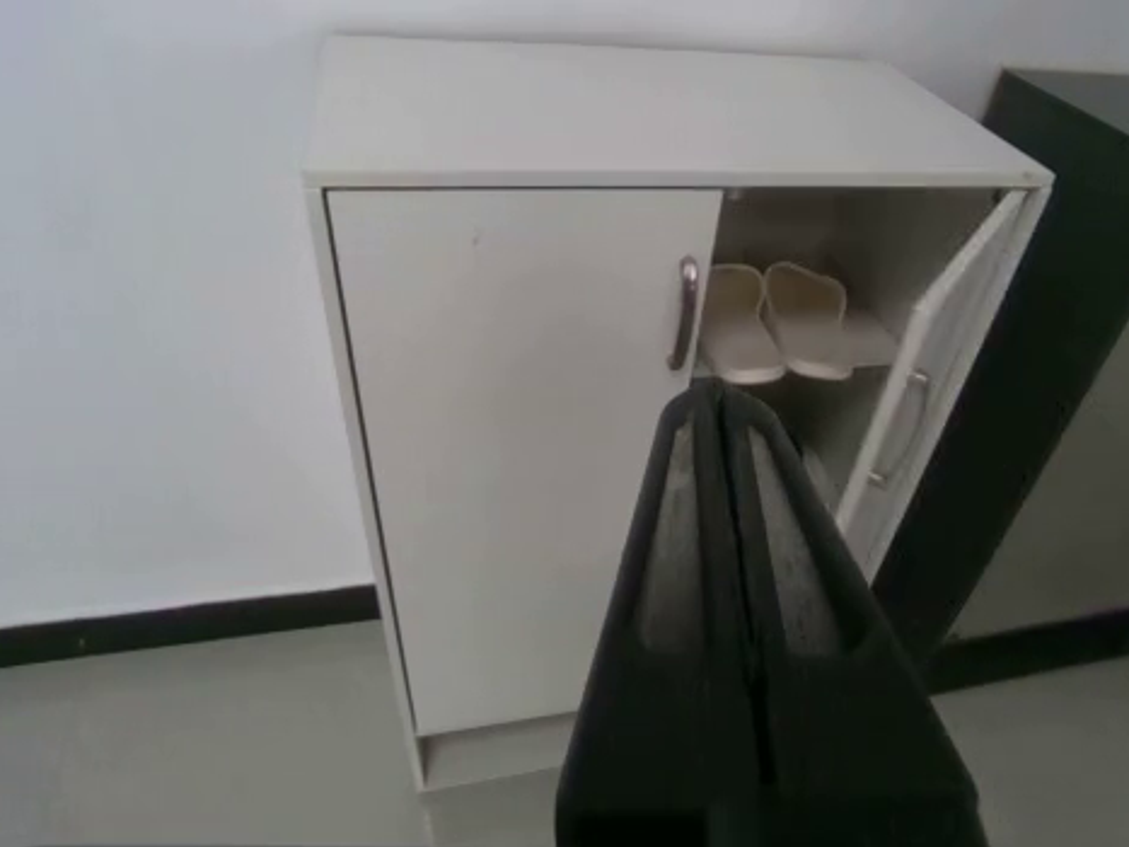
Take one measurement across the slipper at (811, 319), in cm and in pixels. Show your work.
Actual size ~ 6.1 cm
Edge pixels: (767, 324), (842, 317)
Apparent size = sqrt((842 - 767)**2 + (324 - 317)**2) = 75 px
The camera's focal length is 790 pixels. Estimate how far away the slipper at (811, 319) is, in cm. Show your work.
Depth = focal length * actual size / apparent size = 790 * 6.1 / 75 = 64.3 cm
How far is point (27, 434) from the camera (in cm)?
65.2
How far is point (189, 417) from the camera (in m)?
0.677
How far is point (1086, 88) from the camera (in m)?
0.633
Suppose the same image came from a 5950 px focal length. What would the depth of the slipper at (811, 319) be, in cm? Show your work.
Depth = focal length * actual size / apparent size = 5950 * 6.1 / 75 = 483.9 cm
